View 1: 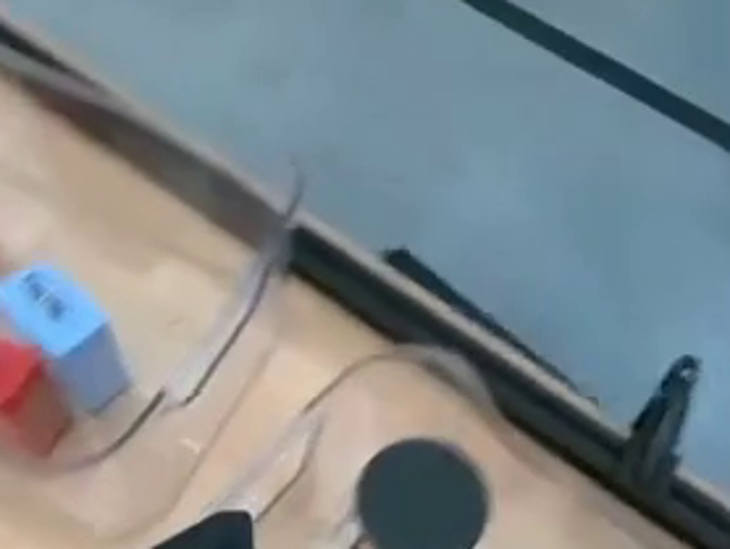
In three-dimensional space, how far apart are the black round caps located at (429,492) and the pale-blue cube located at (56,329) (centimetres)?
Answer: 17.6 centimeters
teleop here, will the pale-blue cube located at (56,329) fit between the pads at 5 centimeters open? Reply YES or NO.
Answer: YES
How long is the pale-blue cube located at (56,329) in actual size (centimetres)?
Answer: 7.0 centimeters
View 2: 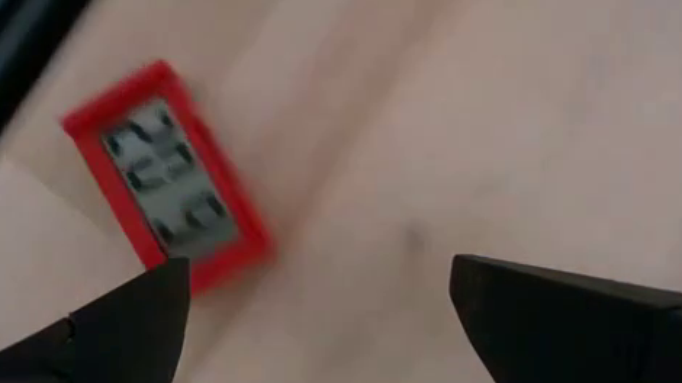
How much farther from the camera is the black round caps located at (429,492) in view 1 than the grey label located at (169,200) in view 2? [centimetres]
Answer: 16.0 centimeters
